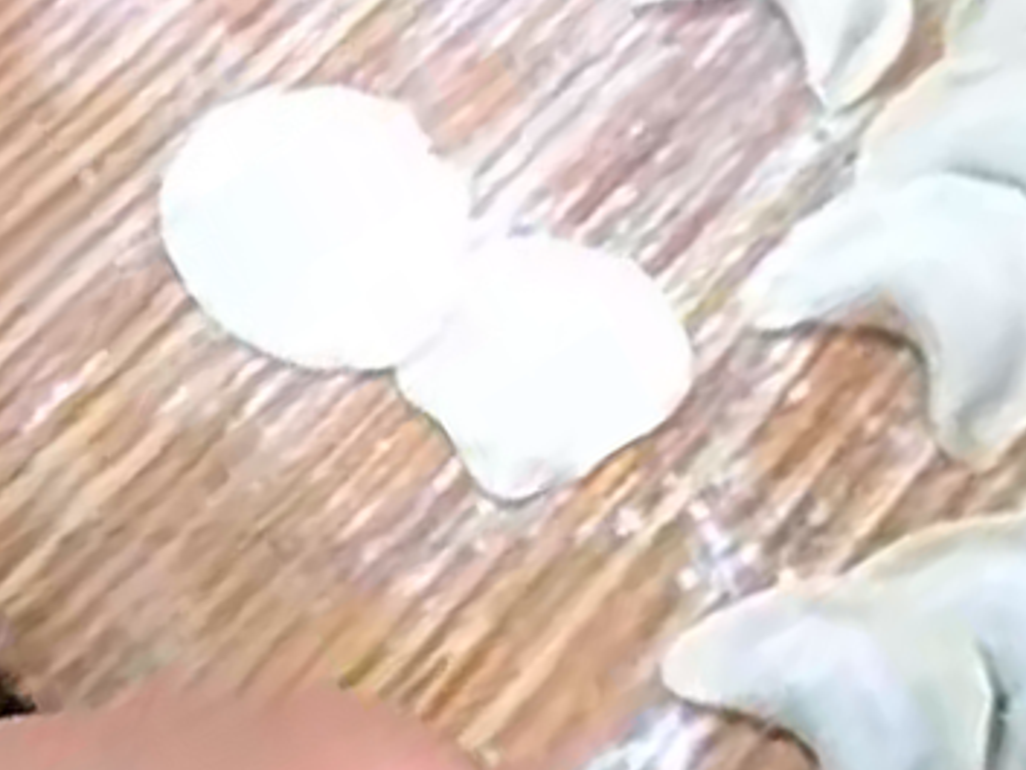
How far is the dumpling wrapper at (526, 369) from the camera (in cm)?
37.7
